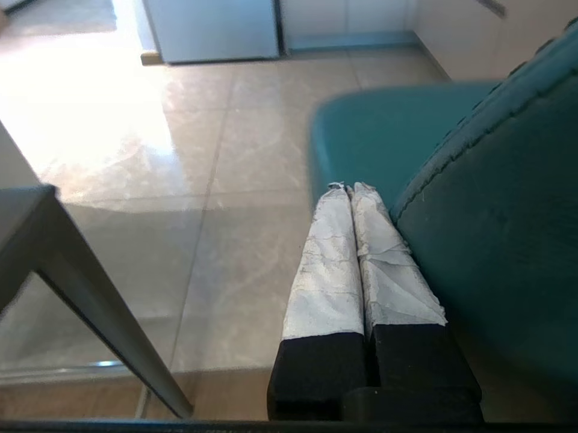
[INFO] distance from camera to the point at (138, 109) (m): 1.74
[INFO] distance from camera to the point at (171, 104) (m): 1.76
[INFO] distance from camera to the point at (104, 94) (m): 1.88
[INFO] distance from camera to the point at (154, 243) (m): 1.16
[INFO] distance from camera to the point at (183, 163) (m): 1.43
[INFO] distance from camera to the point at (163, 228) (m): 1.20
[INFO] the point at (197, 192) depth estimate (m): 1.31
